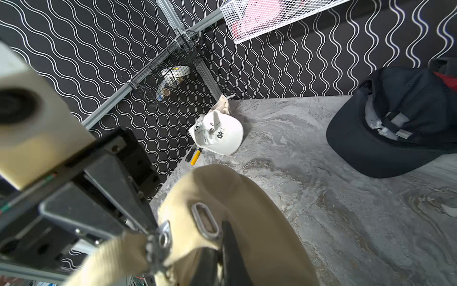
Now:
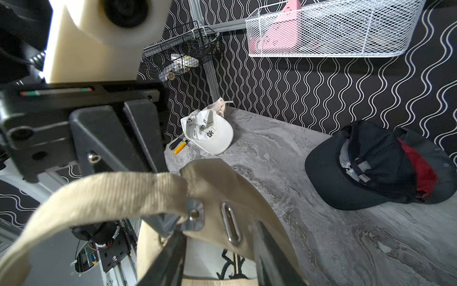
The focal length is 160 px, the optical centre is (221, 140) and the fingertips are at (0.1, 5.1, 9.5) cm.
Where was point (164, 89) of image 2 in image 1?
[125, 133]
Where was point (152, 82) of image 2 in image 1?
[112, 132]
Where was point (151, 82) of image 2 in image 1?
[110, 133]
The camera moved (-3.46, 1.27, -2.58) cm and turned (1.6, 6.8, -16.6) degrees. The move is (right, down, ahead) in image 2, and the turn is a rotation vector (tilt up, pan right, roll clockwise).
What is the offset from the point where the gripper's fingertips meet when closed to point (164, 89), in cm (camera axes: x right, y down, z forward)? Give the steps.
In image 1: (125, 133)
Lens distortion: small
Corrected for the turn = (125, 133) rotated by (-1.6, -6.8, 16.6) degrees = (104, 105)
Parallax in x = 104 - 164 = -60 px
Pixels from centre = 104 - 221 = -117 px
Depth = (focal length · move right - pixels from centre · move ahead) / parallax = (160 · (-3.46) - (-117) · (-2.58)) / (-60) = (-553.6 - 301.86) / (-60) = -855.46 / (-60) = 14.3 cm
Right of the camera ≈ -5.1 cm
Down from the camera ≈ -4.2 cm
From the fingertips = (right, down, depth) - fingertips = (-5.1, -4.2, 14.3) - (0.1, 5.1, 9.5) = (-5.2, -9.3, 4.8) cm
If I closed now, would that point be between the fingertips? no
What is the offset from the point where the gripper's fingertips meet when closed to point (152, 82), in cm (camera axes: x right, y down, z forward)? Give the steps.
In image 1: (112, 132)
Lens distortion: small
Corrected for the turn = (112, 132) rotated by (-1.6, -6.8, 16.6) degrees = (89, 99)
Parallax in x = 89 - 152 = -63 px
Pixels from centre = 89 - 221 = -132 px
Depth = (focal length · move right - pixels from centre · move ahead) / parallax = (160 · (-3.46) - (-132) · (-2.58)) / (-63) = (-553.6 - 340.56) / (-63) = -894.16 / (-63) = 14.2 cm
Right of the camera ≈ -6.1 cm
Down from the camera ≈ -4.7 cm
From the fingertips = (right, down, depth) - fingertips = (-6.1, -4.7, 14.2) - (0.1, 5.1, 9.5) = (-6.2, -9.8, 4.7) cm
If I closed now, would that point be between the fingertips? no
